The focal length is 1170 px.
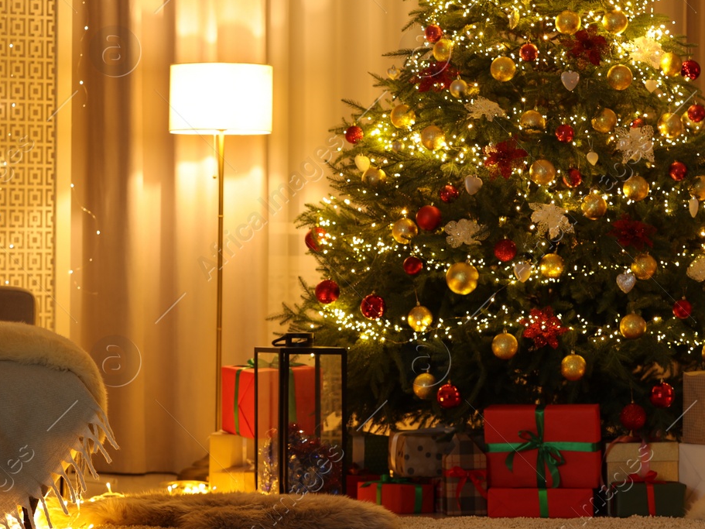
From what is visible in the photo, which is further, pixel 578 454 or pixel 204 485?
pixel 204 485

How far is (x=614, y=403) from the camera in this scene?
380 cm

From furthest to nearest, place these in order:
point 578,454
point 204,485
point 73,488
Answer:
point 204,485 → point 578,454 → point 73,488

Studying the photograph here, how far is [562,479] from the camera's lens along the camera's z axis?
3.57 meters

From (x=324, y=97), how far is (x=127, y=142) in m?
0.84

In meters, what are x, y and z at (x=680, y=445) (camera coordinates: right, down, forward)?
(0.99, 0.55, 3.66)

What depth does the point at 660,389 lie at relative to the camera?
12.1 ft

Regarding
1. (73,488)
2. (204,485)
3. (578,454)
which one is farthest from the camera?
(204,485)

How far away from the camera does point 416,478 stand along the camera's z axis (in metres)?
3.70

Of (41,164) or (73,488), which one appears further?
(41,164)

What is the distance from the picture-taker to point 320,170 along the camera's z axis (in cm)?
487

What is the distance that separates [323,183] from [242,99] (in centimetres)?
70

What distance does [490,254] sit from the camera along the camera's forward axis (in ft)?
12.4

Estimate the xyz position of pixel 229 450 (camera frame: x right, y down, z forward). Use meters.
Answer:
(-0.43, 0.64, 4.07)

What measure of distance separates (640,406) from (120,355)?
2.04 m

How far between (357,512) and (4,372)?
3.41 feet

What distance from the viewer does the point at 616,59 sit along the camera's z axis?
3.87 metres

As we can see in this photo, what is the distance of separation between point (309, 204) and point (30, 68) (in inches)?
47.0

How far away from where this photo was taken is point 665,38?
4.00 meters

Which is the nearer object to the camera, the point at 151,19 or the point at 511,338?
the point at 511,338

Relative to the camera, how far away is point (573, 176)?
3708 mm

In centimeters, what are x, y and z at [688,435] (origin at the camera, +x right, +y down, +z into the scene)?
(102, 52, 368)

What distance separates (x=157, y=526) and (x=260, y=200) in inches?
73.2
